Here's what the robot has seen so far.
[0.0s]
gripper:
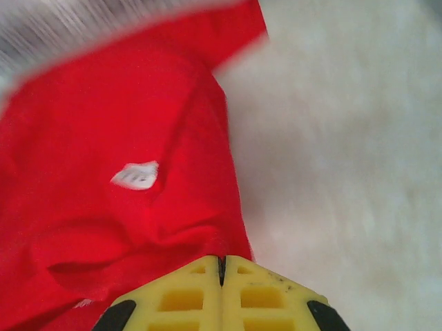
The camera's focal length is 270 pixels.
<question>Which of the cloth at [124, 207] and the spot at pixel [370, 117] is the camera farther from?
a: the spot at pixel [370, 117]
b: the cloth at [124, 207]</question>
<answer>a</answer>
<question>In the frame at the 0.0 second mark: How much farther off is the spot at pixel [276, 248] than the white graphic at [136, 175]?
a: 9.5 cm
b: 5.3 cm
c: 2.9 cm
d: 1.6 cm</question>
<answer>b</answer>
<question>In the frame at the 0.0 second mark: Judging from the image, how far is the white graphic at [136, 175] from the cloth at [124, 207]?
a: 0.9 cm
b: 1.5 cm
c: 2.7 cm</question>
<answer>c</answer>
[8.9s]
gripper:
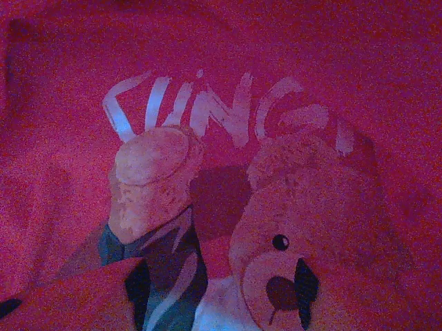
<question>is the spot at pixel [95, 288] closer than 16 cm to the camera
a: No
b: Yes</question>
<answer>b</answer>
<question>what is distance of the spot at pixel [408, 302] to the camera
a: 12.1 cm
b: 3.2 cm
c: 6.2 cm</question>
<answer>c</answer>
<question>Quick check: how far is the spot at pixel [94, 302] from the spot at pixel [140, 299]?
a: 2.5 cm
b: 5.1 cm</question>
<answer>a</answer>
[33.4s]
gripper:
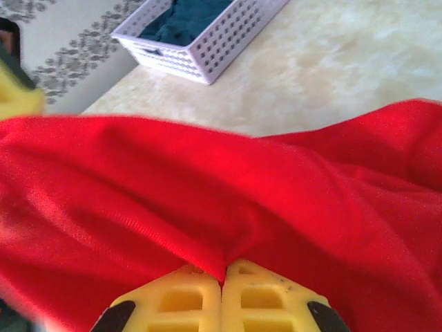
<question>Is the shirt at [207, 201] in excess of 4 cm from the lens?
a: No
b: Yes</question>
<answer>b</answer>
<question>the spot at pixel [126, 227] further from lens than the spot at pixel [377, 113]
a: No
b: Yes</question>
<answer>a</answer>
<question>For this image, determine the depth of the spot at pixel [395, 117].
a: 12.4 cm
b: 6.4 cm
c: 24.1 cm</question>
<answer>c</answer>
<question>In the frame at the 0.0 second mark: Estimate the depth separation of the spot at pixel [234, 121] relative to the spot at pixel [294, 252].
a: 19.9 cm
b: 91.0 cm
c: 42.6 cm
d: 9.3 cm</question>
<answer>d</answer>
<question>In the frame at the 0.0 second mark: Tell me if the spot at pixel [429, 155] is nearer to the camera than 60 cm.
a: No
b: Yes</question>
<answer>b</answer>
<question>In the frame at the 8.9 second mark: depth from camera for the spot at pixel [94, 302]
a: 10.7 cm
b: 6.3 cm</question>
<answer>b</answer>
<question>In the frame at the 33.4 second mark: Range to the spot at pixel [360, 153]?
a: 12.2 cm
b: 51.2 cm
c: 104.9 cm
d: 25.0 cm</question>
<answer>d</answer>
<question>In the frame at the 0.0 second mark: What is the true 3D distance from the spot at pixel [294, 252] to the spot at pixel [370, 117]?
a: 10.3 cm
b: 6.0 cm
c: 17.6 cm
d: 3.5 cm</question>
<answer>c</answer>
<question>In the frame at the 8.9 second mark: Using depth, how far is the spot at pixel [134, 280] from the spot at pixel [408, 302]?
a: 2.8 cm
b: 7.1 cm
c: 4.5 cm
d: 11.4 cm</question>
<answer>b</answer>
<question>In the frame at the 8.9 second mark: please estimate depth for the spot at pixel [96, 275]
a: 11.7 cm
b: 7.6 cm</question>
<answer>b</answer>
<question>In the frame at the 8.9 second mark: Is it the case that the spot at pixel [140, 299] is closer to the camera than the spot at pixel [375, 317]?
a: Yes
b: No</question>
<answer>b</answer>
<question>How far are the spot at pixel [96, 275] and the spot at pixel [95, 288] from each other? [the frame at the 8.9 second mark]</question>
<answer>0.7 cm</answer>
